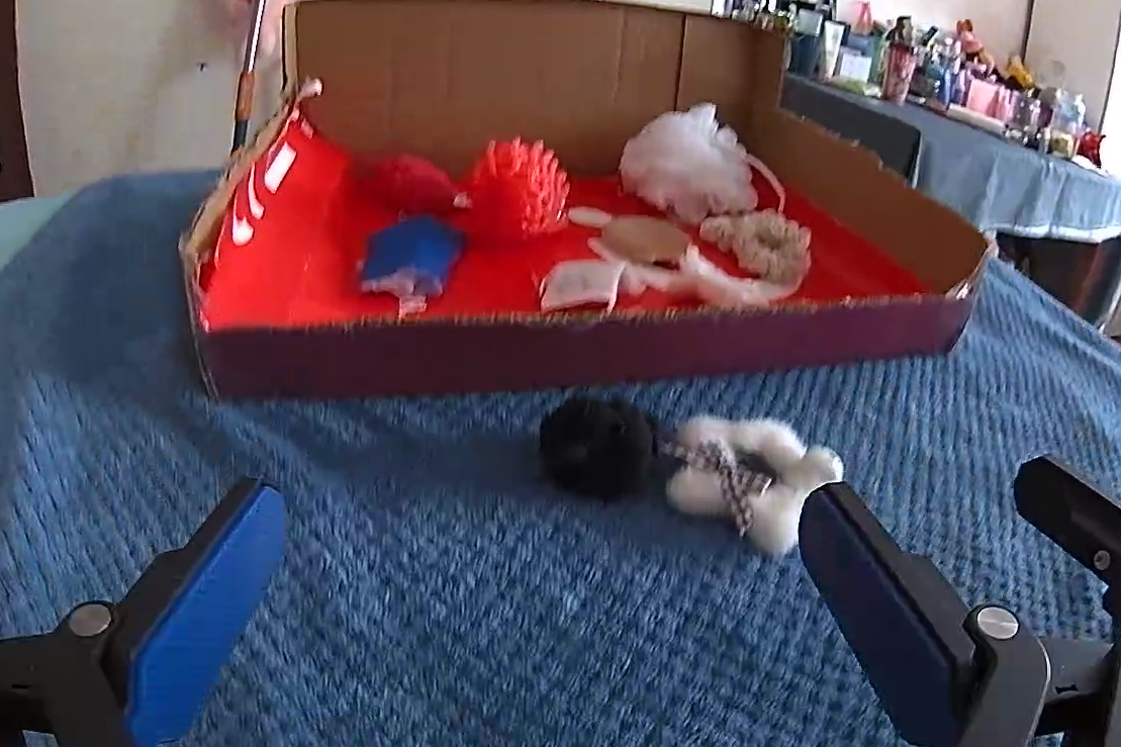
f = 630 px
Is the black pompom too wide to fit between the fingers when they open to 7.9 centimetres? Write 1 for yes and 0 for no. 0
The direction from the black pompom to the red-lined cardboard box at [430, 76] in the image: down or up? Up.
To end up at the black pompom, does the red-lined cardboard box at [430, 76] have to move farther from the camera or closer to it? Closer.
